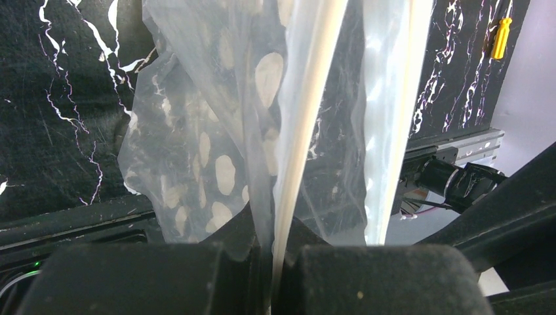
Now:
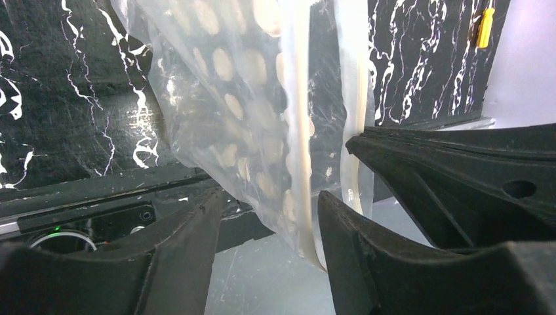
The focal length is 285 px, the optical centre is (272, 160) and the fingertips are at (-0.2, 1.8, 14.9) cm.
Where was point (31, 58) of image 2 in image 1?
[4, 76]
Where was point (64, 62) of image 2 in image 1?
[43, 81]
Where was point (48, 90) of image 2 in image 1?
[24, 112]
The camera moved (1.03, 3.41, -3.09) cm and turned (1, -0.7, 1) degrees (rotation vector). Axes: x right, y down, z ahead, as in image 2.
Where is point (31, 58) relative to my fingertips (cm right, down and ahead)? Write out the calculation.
Match in image 1: (4, 76)
Lens distortion: small
Corrected for the turn = (4, 76) rotated by (-1, 0.7, -1) degrees = (10, 87)
Shift in y = 87 - 58 = 29 px
Pixels from centre = 87 - 160 = -73 px
Depth = (focal length · move down - pixels from centre · move ahead) / shift = (285 · 3.41 - (-73) · (-3.09)) / 29 = (971.85 - 225.57) / 29 = 746.28 / 29 = 25.7 cm
Right of the camera ≈ -22.2 cm
Down from the camera ≈ -9.4 cm
From the fingertips = (right, down, depth) - fingertips = (-22.2, -9.4, 25.7) - (-0.2, 1.8, 14.9) = (-22.0, -11.2, 10.8) cm
Between the fingers? no
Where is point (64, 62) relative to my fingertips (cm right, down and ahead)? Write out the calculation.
Match in image 1: (43, 81)
Lens distortion: small
Corrected for the turn = (43, 81) rotated by (-1, 0.7, -1) degrees = (48, 91)
Shift in y = 91 - 62 = 29 px
Pixels from centre = 91 - 160 = -69 px
Depth = (focal length · move down - pixels from centre · move ahead) / shift = (285 · 3.41 - (-69) · (-3.09)) / 29 = (971.85 - 213.21) / 29 = 758.64 / 29 = 26.2 cm
Right of the camera ≈ -19.5 cm
Down from the camera ≈ -9.1 cm
From the fingertips = (right, down, depth) - fingertips = (-19.5, -9.1, 26.2) - (-0.2, 1.8, 14.9) = (-19.3, -10.9, 11.3) cm
Between the fingers? no
